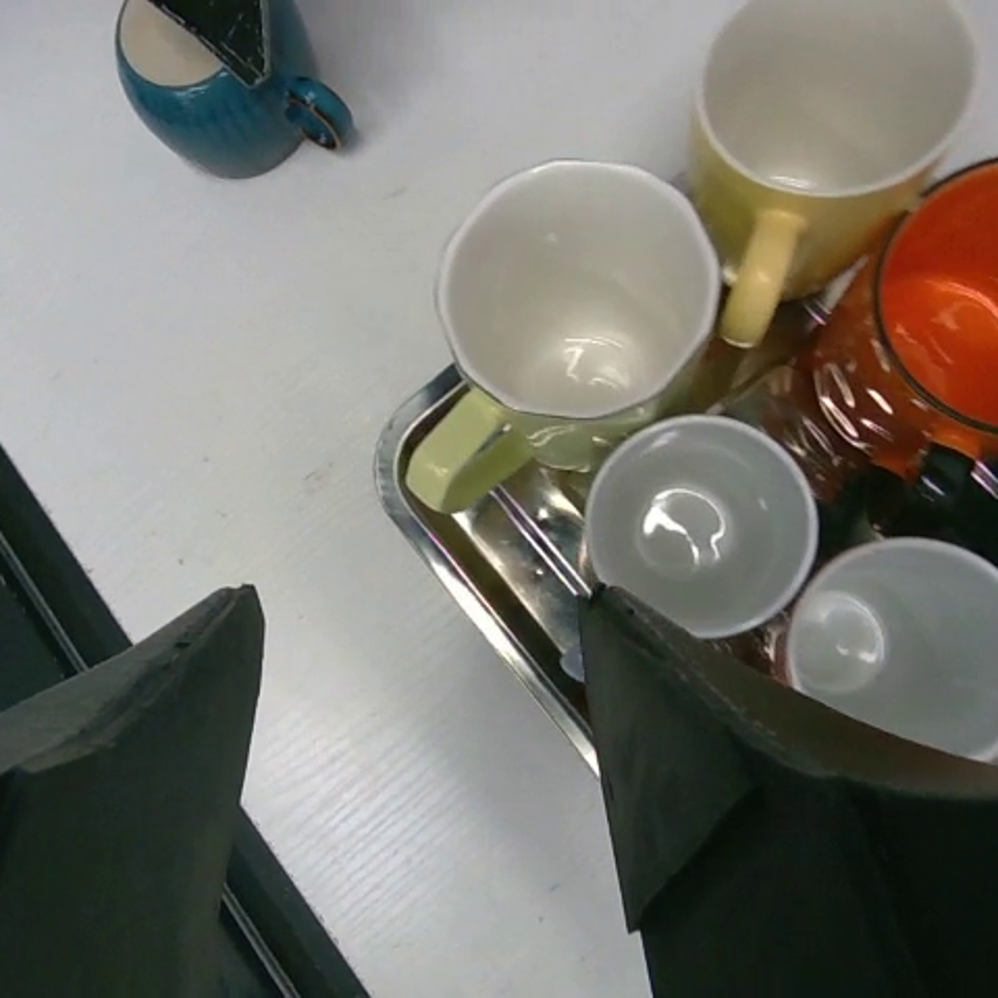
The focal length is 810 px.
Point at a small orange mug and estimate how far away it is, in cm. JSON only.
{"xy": [951, 358], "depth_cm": 31.9}
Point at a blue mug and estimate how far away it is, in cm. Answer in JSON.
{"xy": [233, 129], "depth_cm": 35.2}
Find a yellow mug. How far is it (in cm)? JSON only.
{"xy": [830, 102], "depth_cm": 28.6}
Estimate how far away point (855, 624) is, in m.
0.307
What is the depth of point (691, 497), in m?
0.323
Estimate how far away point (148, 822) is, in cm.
9.1
